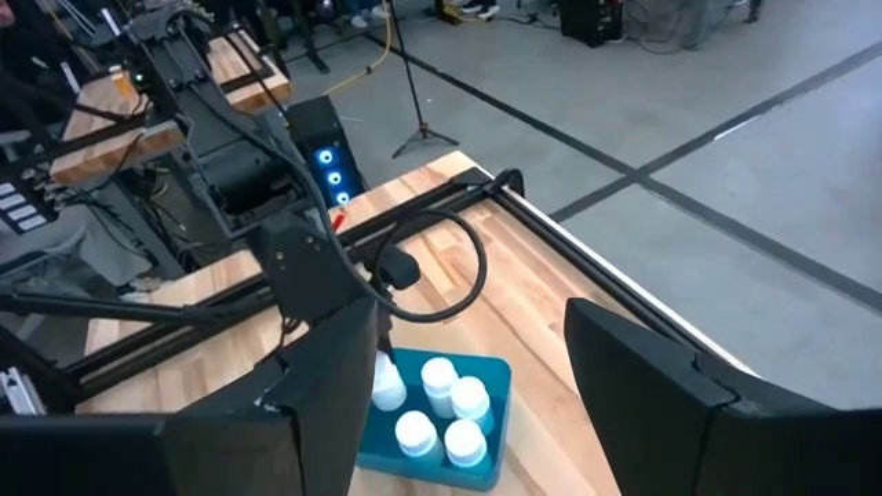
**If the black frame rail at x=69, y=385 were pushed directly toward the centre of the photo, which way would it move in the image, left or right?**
right

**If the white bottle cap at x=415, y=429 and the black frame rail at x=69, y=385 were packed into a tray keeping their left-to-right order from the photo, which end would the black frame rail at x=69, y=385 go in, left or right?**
left

